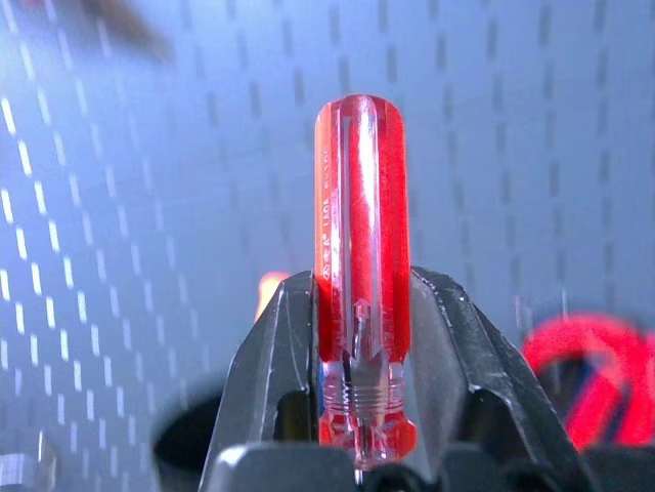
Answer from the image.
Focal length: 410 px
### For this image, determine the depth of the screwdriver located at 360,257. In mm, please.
roughly 96 mm

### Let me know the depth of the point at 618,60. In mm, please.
roughly 221 mm

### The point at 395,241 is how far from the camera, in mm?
roughly 98 mm

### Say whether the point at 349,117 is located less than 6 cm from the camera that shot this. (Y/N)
N

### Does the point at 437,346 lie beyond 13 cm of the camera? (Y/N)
N

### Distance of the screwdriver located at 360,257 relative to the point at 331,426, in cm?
roughly 4.0 cm

